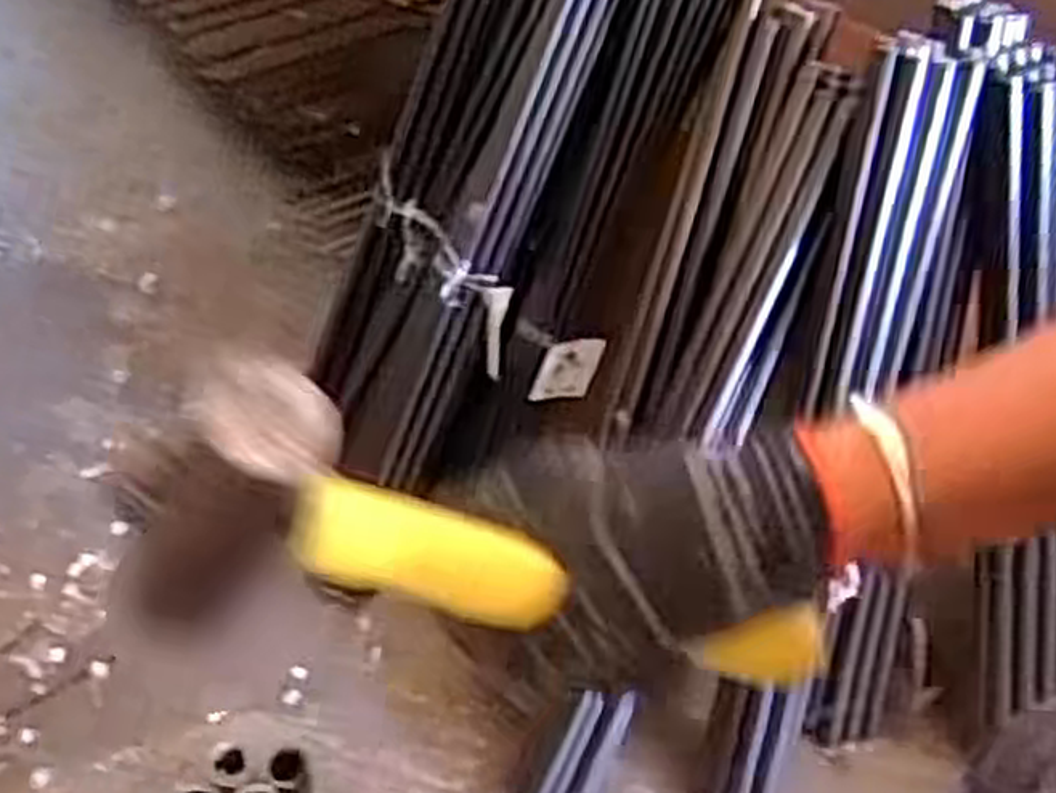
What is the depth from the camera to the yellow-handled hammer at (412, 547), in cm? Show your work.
Edges: (139, 465), (820, 565)
Real size across the view ≈ 21.2 cm
Size in pixels = √((820 - 139)² + (565 - 465)²) = 688 px
Focal length ≈ 1200 px
Depth = focal length · real size / size in pixels = 1200 · 21.2 / 688 = 37.0 cm
